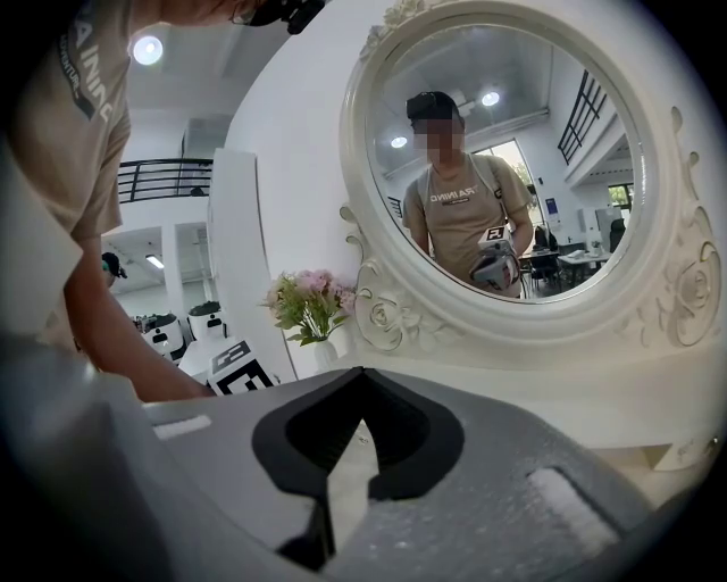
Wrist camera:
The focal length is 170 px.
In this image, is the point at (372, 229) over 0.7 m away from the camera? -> no
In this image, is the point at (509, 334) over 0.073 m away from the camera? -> yes
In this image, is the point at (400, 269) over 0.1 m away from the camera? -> yes
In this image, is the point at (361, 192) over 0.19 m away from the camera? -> yes
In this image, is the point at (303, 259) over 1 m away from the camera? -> no
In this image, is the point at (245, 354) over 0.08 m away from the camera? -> yes
